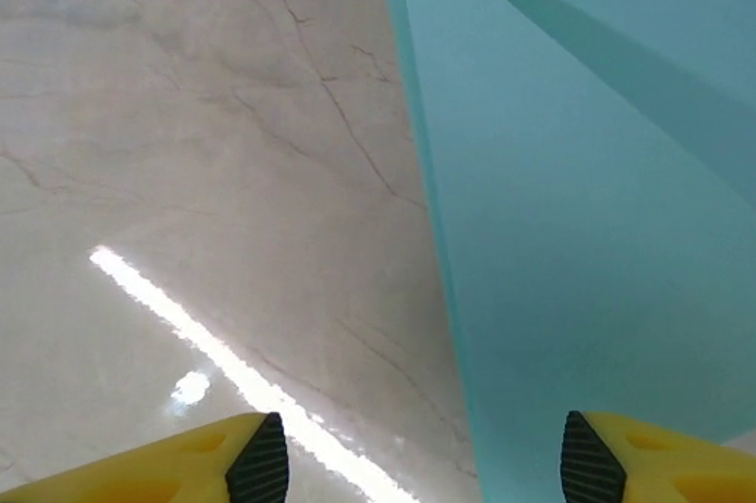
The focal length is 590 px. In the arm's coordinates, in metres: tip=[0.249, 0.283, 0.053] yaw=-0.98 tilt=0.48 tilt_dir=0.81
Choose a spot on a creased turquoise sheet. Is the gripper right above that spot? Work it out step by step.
Creased turquoise sheet: at (628, 47)
Spot straight below the gripper: (443, 377)
Error right in the picture ≈ 0.041 m
Error up in the picture ≈ 0.072 m
Picture right, in the arm's axes = (cos(yaw), sin(yaw)) = (cos(-0.98), sin(-0.98)) = (0.557, -0.830)
Picture up, in the arm's axes = (-sin(yaw), cos(yaw)) = (0.830, 0.557)
Move = error right · picture right + error up · picture up = 0.041 · (0.557, -0.830) + 0.072 · (0.830, 0.557) = (0.083, 0.006) m
New position = tip + move = (0.249, 0.283) + (0.083, 0.006) = (0.332, 0.289) m
Length of the move = √(0.083² + 0.006²) = 0.083 m
Lined up (within 0.02 m)? 0.083 ≥ 0.02, so no
